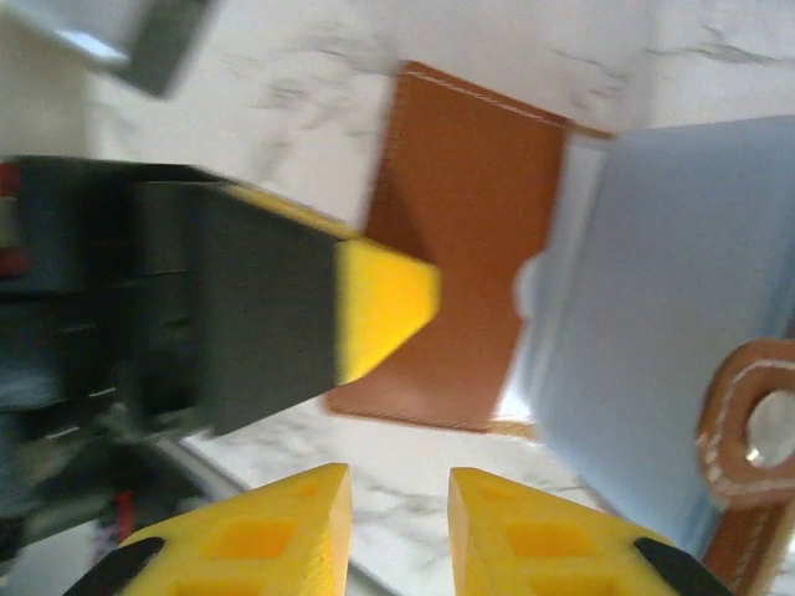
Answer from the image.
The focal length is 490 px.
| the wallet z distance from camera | 156 millimeters |
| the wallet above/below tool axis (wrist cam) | up by 26 millimeters |
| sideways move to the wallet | right by 23 millimeters |
